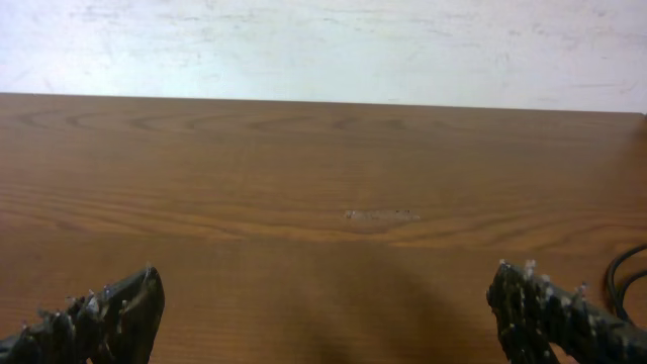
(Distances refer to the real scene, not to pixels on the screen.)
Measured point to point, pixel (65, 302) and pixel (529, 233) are 44 centimetres apart.
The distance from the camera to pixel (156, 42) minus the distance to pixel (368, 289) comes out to 28 centimetres.
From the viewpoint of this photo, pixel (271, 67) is 58 centimetres away.
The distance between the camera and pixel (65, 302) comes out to 27 centimetres.
